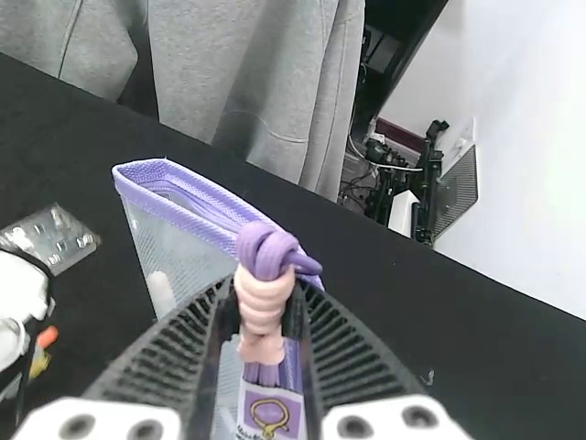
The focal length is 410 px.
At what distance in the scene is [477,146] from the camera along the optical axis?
1307mm

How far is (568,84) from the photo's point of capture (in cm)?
96.5

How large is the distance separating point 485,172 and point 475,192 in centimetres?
6.0

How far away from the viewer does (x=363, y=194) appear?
158.0 cm

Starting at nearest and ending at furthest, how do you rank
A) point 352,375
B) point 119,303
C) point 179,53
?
point 352,375 < point 119,303 < point 179,53

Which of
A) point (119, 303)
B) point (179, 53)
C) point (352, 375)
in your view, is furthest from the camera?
point (179, 53)

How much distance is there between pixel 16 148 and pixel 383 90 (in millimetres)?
1604

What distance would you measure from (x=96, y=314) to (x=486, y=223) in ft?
3.271

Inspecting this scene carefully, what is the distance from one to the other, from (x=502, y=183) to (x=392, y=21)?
87.7cm

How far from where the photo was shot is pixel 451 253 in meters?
1.199

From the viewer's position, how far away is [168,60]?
25.54 inches

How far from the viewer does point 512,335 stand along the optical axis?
49.2cm

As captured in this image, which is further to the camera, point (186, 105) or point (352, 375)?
point (186, 105)

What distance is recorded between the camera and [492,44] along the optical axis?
1.421 metres

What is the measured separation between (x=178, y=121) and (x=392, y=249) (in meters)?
0.438

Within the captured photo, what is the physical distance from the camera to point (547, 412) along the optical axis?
0.443 m

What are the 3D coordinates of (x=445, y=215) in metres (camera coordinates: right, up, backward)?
(0.507, 0.001, -1.338)

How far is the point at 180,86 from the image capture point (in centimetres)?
67.9

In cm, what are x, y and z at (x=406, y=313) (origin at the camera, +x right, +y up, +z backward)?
(13.4, -10.9, -47.0)

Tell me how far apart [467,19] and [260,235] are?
162.4cm

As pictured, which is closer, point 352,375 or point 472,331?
point 352,375

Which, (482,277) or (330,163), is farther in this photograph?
(330,163)

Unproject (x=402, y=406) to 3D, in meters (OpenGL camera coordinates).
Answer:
(0.023, -0.037, -0.082)
